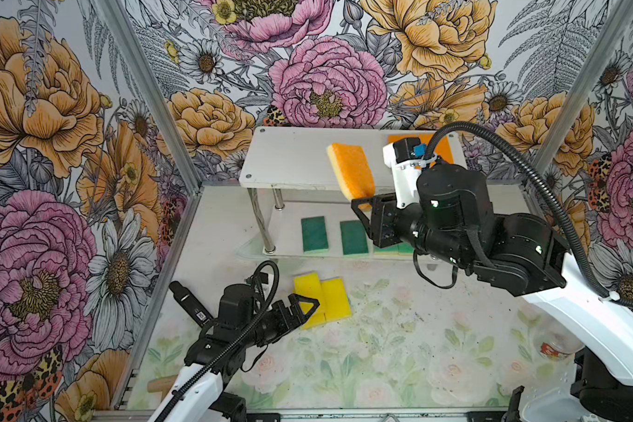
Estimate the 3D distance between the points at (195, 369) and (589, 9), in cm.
116.0
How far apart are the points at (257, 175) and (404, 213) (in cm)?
41.7
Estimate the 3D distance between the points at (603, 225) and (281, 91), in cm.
95.7
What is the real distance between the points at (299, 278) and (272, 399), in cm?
29.7
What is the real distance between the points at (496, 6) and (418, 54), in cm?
21.1
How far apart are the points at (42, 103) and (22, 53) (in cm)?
8.5
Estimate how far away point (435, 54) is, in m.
0.95
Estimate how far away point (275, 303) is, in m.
0.73
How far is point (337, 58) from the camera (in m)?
0.96
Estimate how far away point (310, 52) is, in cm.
94.5
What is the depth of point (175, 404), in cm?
50.4
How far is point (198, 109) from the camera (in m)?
1.07
